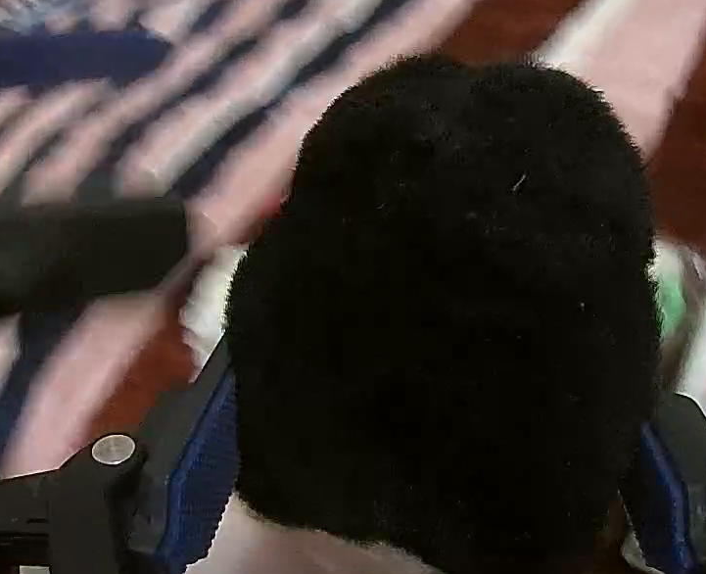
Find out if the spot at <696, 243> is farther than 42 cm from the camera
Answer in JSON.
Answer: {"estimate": false}
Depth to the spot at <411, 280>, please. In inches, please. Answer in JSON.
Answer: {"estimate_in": 3.4}
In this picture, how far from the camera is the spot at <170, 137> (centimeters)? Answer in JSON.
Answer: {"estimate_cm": 33.8}
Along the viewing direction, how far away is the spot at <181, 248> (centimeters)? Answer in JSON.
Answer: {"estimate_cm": 8.5}
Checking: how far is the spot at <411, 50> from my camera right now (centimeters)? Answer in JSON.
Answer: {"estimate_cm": 33.9}
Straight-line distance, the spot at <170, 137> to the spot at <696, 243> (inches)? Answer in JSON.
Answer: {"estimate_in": 11.2}
